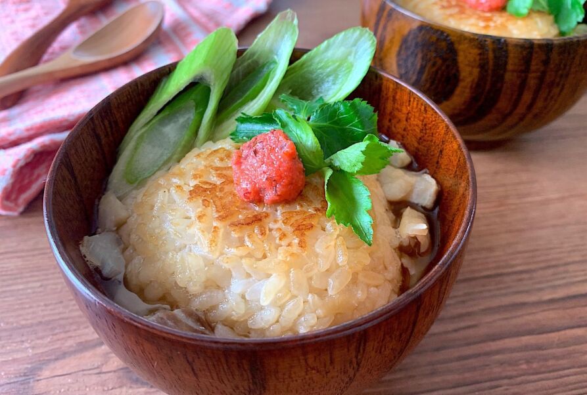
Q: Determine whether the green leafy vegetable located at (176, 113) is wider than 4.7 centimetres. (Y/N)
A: N
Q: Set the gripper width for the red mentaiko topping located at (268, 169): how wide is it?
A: 2.1 centimetres
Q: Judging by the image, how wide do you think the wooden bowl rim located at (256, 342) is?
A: 10.1 centimetres
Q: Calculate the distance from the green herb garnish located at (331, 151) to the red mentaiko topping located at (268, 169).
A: 3.0 centimetres
